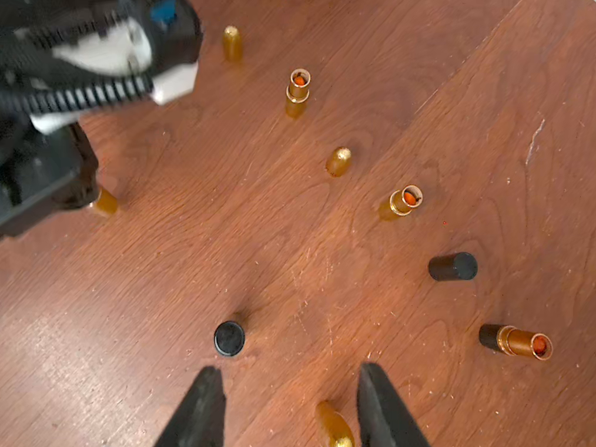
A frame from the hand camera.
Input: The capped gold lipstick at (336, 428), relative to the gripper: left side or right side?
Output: Right.
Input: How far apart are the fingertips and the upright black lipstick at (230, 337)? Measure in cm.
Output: 16 centimetres.
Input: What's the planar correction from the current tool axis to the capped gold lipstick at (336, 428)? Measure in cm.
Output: 2 centimetres right, 17 centimetres down.
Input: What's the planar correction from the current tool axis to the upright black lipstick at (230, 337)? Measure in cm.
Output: 4 centimetres left, 11 centimetres down.
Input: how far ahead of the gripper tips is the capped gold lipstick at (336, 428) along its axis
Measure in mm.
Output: 98 millimetres.
